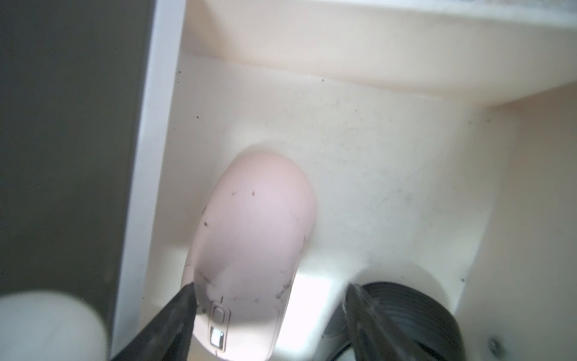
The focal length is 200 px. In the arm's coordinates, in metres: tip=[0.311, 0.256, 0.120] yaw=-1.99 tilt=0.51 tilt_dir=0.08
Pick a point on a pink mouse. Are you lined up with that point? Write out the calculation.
Pink mouse: pixel (259, 214)
Where the gripper would land: (277, 296)
Offset right in the image ≈ -0.008 m
Offset up in the image ≈ 0.036 m
Image right, in the arm's axes = (cos(yaw), sin(yaw)) = (cos(-1.99), sin(-1.99)) = (-0.407, -0.913)
Image up, in the arm's axes = (-sin(yaw), cos(yaw)) = (0.913, -0.407)
Move = offset right * image right + offset up * image up = -0.008 * (-0.407, -0.913) + 0.036 * (0.913, -0.407) = (0.036, -0.007) m
Target = tip + move = (0.311, 0.256) + (0.036, -0.007) = (0.347, 0.249) m
Distance to move = sqrt(0.036^2 + (-0.007)^2) = 0.037 m
Lined up (within 0.02 m)? 0.037 >= 0.02, so no
